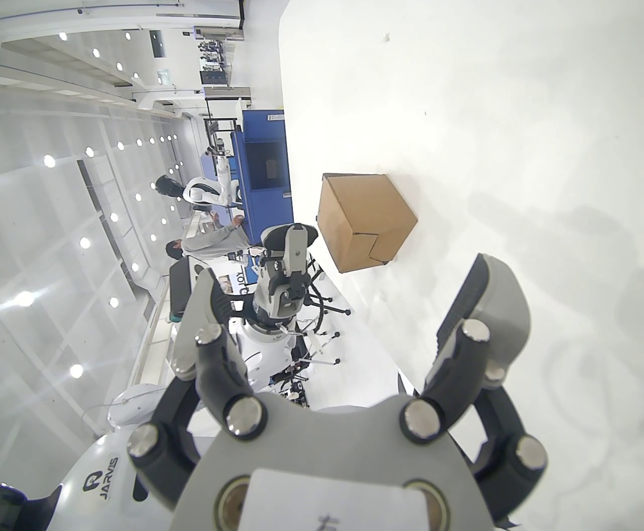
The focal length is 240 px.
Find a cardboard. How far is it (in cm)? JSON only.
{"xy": [365, 220], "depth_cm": 25.8}
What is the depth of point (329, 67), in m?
0.387
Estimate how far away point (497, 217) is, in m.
0.186
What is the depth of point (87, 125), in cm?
452.9
